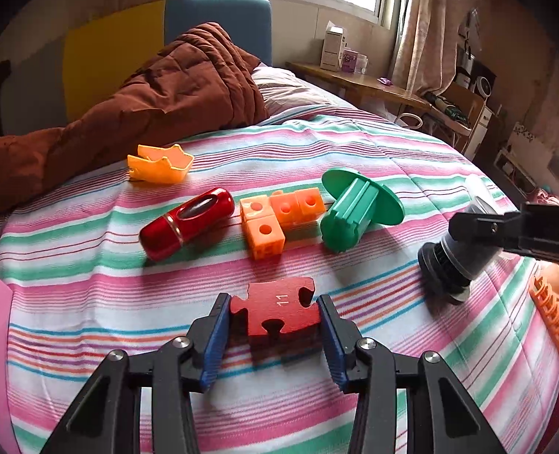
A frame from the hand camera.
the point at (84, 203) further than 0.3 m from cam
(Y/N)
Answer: N
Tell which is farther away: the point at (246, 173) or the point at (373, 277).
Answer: the point at (246, 173)
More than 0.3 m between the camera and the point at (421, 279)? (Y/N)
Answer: N
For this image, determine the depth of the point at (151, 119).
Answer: 0.210 m
